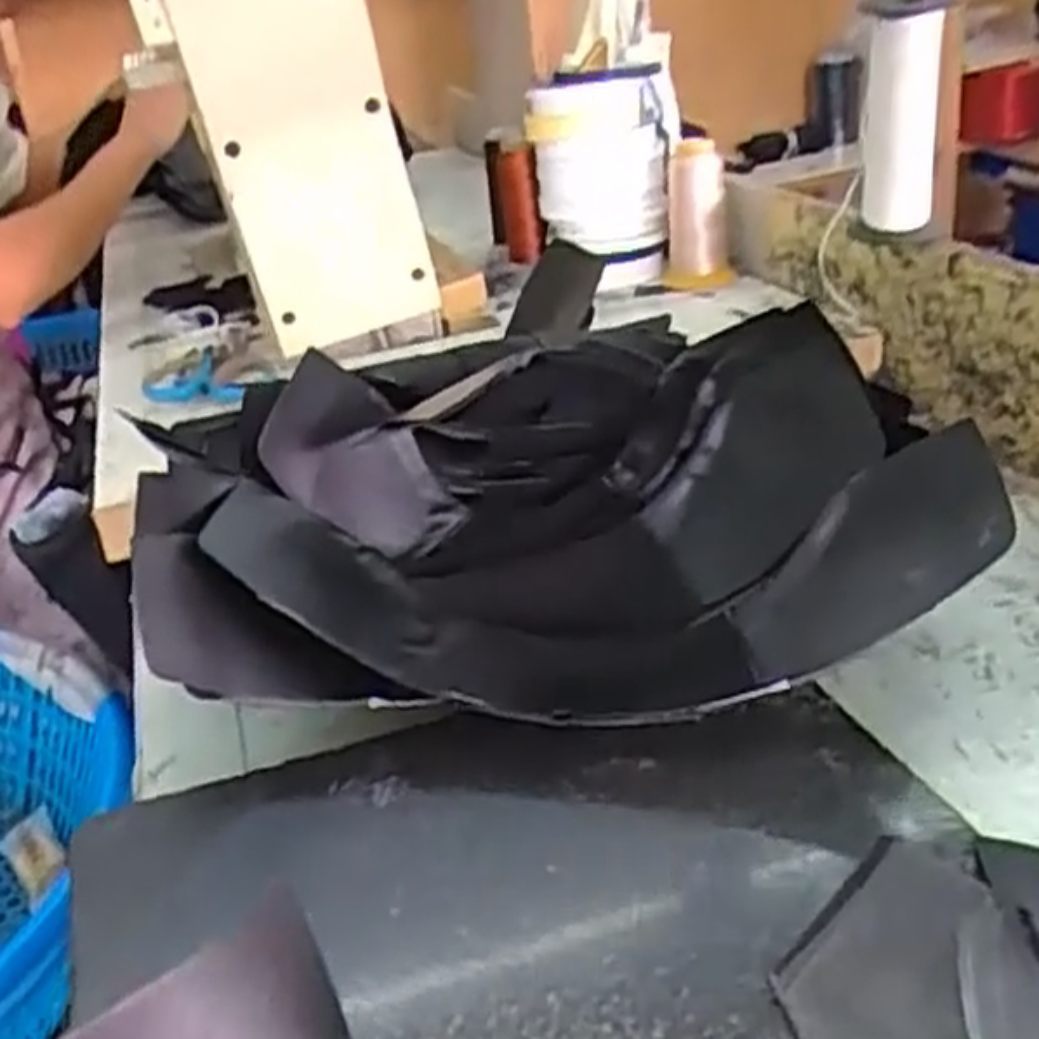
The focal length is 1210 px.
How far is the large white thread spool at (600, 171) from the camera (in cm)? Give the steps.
Opposite edges: (600, 71), (600, 255)
Real size: about 15.2 cm
Size in the image = 255 - 71 = 184 px
Depth = focal length * real size / size in the image = 1210 * 15.2 / 184 = 100.0 cm
